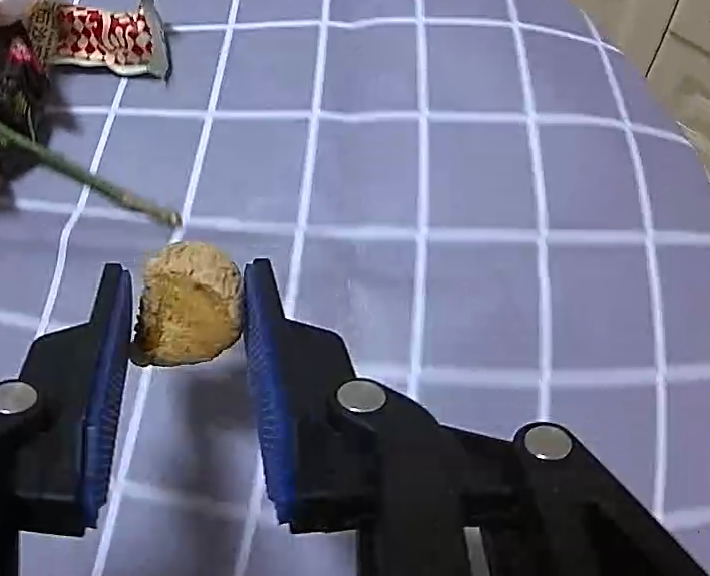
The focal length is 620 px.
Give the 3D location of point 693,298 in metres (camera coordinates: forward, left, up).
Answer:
(0.159, -0.097, -0.009)

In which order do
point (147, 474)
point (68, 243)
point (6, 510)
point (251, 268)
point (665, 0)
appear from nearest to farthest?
point (6, 510), point (251, 268), point (147, 474), point (68, 243), point (665, 0)

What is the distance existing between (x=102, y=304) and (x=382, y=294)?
0.258 feet

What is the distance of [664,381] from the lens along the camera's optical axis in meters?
0.151

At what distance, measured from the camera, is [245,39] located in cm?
19.5

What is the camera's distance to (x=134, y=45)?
18.4 centimetres

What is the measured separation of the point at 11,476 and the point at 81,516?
0.010 meters

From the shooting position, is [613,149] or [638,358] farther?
[613,149]

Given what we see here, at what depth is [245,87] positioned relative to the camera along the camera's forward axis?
0.187 meters

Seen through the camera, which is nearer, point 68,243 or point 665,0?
point 68,243

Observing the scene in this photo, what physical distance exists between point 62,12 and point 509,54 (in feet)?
0.529

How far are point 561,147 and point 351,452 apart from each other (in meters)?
0.127

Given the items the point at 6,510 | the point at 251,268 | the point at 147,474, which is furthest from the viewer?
the point at 147,474

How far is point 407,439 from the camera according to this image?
0.082m

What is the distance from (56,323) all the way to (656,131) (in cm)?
19.2

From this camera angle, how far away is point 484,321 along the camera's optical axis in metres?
0.159

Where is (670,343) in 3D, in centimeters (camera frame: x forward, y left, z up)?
(15.4, -8.7, -2.0)

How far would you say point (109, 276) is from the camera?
0.110 meters

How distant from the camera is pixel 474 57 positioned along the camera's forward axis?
0.189 m

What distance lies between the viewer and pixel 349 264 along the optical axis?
16.5cm

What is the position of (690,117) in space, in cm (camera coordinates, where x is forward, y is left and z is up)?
(82.6, -52.9, 21.3)

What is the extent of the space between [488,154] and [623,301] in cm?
5.8

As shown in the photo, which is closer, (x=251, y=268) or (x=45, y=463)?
(x=45, y=463)
